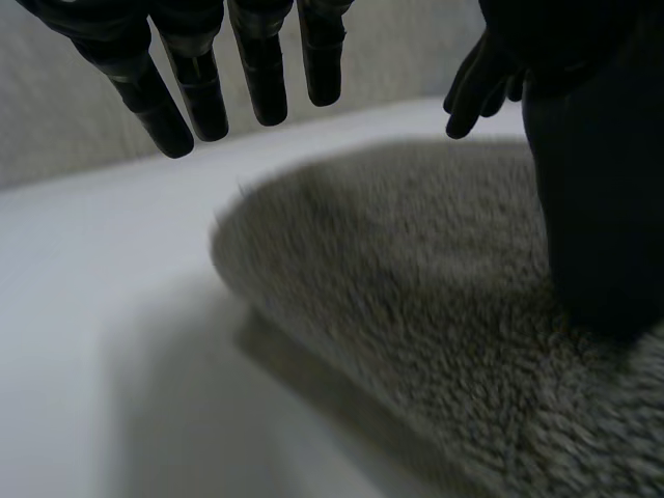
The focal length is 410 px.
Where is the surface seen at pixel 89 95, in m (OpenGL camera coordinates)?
(-0.365, 0.235, -0.606)

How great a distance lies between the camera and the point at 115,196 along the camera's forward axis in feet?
1.497

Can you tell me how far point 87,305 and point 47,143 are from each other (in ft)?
1.591

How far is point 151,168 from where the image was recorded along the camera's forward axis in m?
0.587

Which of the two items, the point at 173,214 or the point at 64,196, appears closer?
the point at 173,214

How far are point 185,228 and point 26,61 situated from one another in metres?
0.444

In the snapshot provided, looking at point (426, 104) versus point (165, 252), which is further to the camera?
point (426, 104)

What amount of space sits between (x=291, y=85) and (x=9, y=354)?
68.5 centimetres

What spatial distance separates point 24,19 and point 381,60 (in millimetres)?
622

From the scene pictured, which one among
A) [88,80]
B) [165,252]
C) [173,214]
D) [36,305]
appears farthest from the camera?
[88,80]

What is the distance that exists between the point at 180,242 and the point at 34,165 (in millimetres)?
445

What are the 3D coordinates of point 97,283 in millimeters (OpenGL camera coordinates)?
(-154, -20, -265)

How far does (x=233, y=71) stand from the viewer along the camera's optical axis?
2.326 feet

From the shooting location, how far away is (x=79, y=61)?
586 mm

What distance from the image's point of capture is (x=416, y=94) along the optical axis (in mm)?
955

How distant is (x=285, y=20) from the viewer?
2.405 ft

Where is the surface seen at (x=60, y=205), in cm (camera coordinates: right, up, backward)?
(-30.6, 5.2, -45.4)

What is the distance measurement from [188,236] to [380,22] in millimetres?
730

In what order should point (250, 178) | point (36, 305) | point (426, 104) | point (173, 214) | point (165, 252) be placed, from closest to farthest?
1. point (36, 305)
2. point (165, 252)
3. point (173, 214)
4. point (250, 178)
5. point (426, 104)

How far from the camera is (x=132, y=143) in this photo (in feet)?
2.154

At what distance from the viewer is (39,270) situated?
0.293 m

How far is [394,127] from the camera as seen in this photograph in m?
0.624

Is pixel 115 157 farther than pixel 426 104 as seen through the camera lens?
No
